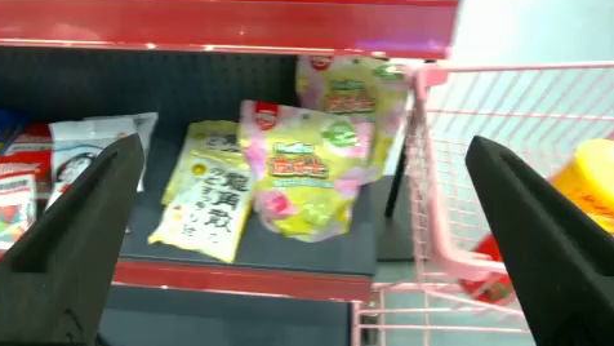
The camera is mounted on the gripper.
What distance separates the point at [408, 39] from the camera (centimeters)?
~30.3 cm.
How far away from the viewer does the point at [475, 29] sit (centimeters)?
~216.3 cm.
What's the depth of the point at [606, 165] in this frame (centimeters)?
~35.5 cm.
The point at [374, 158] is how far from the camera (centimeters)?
~68.6 cm.
